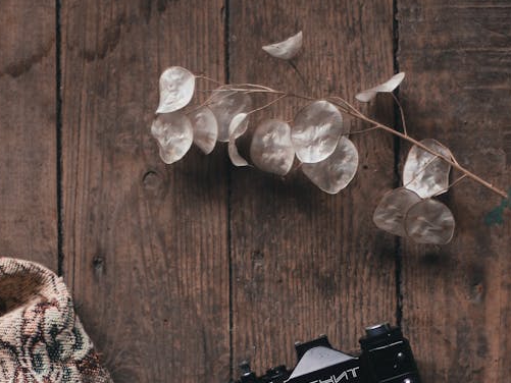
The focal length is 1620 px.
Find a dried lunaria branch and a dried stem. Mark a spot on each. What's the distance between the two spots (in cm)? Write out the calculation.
Dried lunaria branch: pixel (310, 141), depth ≈ 104.5 cm
Dried stem: pixel (359, 117), depth ≈ 105.0 cm
Gap across the image ≈ 3.6 cm
Depth gap = 105.0 - 104.5 = 0.5 cm
Straight-line distance = √(gap across the image² + depth gap²) = √(3.6² + 0.5²) = 3.6 cm
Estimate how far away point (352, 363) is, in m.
1.010
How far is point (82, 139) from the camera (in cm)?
106.4
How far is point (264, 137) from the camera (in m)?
1.045
